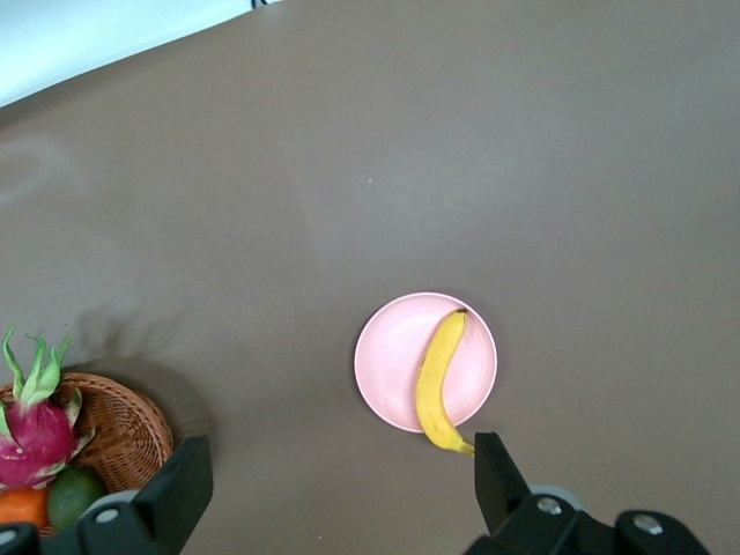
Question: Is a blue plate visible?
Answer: no

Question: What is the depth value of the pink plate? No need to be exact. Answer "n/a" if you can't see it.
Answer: The pink plate sits about 63 cm away.

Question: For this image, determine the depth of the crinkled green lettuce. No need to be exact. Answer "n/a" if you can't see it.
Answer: n/a

